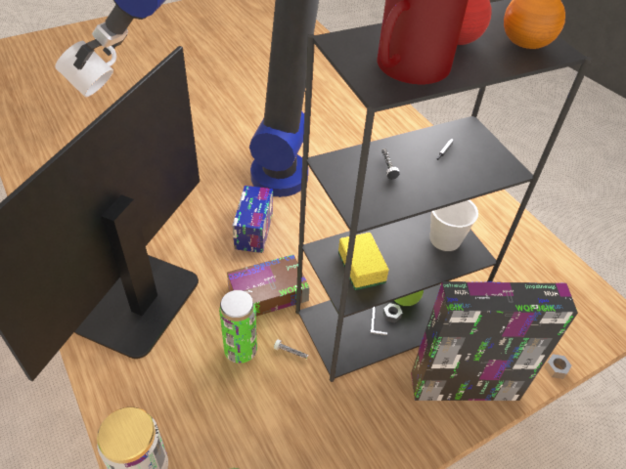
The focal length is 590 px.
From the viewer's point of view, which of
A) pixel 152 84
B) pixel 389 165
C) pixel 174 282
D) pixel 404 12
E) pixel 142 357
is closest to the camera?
pixel 404 12

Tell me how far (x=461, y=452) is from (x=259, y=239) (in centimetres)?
56.8

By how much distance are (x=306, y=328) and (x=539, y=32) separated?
68.3cm

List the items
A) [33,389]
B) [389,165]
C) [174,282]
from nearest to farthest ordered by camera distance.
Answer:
[389,165] < [174,282] < [33,389]

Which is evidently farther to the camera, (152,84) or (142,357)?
(142,357)

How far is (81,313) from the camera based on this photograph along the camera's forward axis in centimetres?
100.1

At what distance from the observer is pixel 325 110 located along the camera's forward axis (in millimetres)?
1640

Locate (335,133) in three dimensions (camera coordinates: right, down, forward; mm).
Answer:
(58, -268, 1576)

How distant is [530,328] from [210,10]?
1.55m

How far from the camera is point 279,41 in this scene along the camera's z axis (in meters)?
1.14

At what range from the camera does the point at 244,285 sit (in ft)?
3.83

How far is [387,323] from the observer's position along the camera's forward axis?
1173 millimetres

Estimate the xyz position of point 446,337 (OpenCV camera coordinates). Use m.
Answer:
(0.206, 0.159, 0.916)

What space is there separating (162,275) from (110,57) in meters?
0.87

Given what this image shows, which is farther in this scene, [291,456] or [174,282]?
[174,282]

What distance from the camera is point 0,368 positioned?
5.830 ft

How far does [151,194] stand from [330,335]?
42.9 centimetres

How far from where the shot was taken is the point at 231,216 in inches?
53.39

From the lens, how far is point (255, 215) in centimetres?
125.4

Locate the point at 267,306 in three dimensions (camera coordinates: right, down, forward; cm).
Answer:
(-8.9, 14.1, 116.6)

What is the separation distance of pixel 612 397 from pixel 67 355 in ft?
5.13

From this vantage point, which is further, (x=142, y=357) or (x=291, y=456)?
(x=142, y=357)

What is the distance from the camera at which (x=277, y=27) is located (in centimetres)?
111.9
